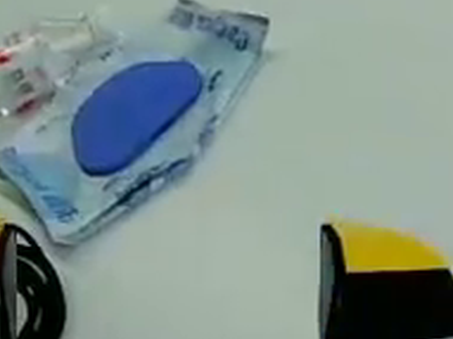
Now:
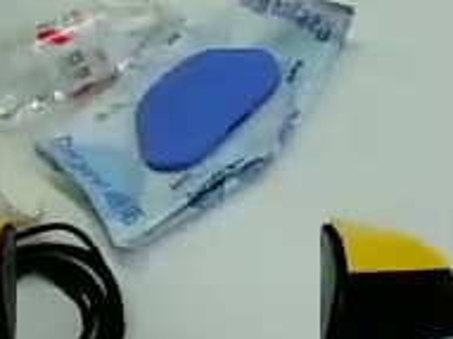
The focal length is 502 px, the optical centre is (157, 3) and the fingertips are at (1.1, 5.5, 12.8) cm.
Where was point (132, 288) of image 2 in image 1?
[70, 279]
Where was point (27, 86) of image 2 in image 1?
out of view
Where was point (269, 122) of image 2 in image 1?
[190, 127]
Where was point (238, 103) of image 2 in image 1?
[163, 110]
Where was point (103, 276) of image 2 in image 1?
[45, 269]
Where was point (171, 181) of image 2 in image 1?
[103, 183]
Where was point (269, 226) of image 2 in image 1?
[192, 221]
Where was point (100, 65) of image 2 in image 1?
[40, 81]
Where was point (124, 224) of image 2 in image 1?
[61, 222]
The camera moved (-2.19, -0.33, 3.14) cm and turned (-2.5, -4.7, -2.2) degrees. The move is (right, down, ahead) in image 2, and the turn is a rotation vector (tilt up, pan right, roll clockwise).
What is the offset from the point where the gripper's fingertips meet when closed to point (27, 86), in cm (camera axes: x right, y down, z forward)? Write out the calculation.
Same point in image 1: out of view, so can't triangulate
Depth by eye ~ 36.4 cm
Right of the camera ~ -9.8 cm
Down from the camera ~ 6.2 cm
From the fingertips = (right, down, depth) - fingertips = (-9.8, 6.2, 36.4) - (1.1, 5.5, 12.8) = (-10.9, 0.7, 23.6) cm
Between the fingers? no
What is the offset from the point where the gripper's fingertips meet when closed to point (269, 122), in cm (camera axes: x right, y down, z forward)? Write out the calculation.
Same point in image 1: (190, 127)
Lens distortion: too large to triangulate
Depth by eye ~ 29.8 cm
Right of the camera ~ 6.9 cm
Down from the camera ~ 7.3 cm
From the fingertips = (right, down, depth) - fingertips = (6.9, 7.3, 29.8) - (1.1, 5.5, 12.8) = (5.8, 1.8, 17.0) cm
Between the fingers? no
